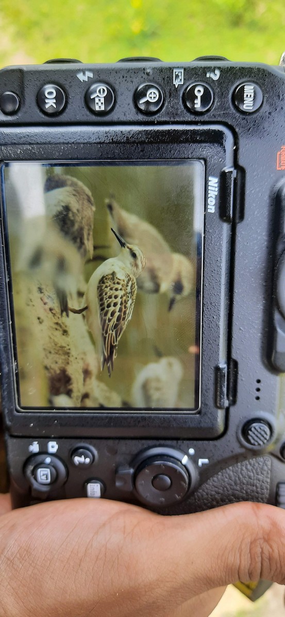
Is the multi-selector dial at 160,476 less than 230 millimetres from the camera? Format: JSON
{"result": true}
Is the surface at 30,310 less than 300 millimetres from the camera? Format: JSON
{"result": true}
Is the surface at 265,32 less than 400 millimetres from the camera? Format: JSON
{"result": true}
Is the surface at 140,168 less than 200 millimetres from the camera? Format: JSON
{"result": true}
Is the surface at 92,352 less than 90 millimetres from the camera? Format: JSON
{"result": false}
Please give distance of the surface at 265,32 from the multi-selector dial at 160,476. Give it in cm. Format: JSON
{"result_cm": 15.3}
